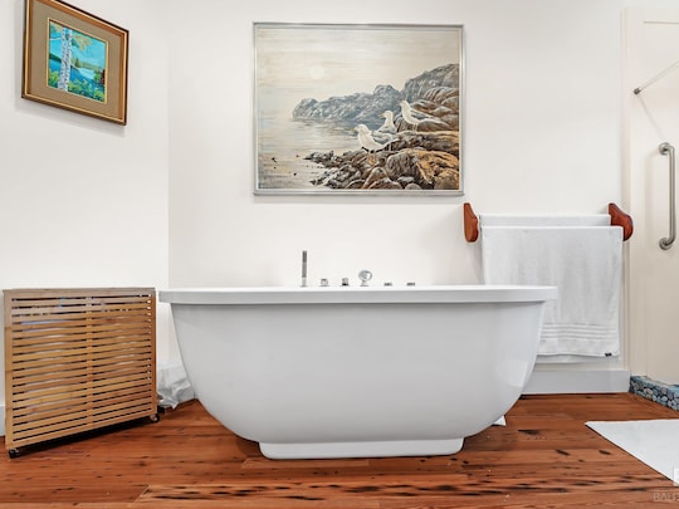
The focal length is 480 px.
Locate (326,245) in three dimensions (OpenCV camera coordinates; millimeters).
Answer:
(-64, -43, 2410)

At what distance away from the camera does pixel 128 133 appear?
2.31 m

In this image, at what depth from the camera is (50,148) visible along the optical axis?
2.05 m

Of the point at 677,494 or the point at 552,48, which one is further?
the point at 552,48

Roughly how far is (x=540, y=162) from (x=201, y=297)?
1823 millimetres

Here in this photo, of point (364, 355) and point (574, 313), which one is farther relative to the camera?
point (574, 313)

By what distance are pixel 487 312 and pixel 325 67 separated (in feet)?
5.14

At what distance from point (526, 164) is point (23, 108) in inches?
89.1

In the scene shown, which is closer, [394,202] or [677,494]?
[677,494]

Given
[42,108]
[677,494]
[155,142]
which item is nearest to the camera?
[677,494]

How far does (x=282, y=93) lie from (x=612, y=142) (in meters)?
1.70

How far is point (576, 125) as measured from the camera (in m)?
2.43

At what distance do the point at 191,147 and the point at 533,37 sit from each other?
183 centimetres

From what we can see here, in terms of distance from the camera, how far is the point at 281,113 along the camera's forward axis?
2430 mm

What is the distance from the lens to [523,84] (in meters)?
2.43

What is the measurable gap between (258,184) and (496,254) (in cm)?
121

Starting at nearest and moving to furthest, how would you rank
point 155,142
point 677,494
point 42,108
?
point 677,494, point 42,108, point 155,142

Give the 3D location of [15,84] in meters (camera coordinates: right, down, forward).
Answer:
(-1.28, -0.67, 1.95)

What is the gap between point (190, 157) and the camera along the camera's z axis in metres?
2.45

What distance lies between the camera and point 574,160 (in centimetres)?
242

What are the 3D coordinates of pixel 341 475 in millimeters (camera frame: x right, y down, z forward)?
(7, 661, 1438)

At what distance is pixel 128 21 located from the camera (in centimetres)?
230

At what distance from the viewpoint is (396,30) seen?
2.43 meters
